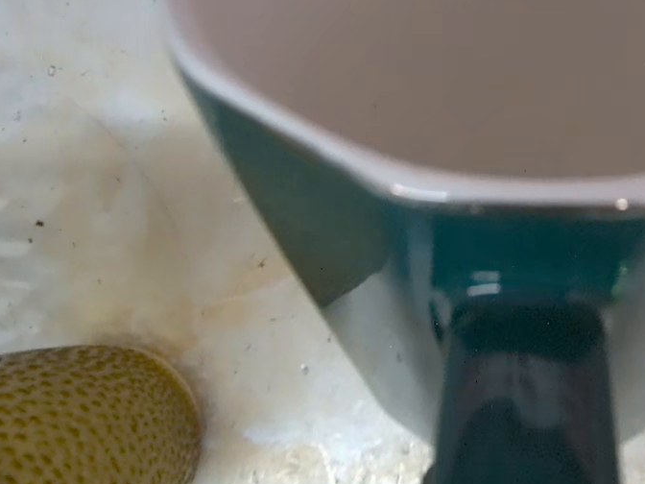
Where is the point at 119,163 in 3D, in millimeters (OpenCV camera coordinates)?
(-53, -22, 206)

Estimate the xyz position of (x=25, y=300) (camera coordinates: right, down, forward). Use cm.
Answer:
(-7.9, 1.3, 21.9)

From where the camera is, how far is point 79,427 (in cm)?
15.7

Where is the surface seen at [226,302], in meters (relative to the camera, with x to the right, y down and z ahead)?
(-0.024, 0.015, 0.201)

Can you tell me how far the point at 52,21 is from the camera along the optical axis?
0.206m

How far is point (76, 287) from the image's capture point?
0.214 m

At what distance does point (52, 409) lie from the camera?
0.157 meters

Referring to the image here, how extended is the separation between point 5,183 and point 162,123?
48mm

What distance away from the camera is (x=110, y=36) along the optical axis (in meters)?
0.201

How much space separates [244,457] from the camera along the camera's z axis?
0.676 ft

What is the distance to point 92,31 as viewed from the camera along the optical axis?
0.666 ft

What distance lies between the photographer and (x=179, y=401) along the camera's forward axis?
0.649 ft

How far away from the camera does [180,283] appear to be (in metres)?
0.205
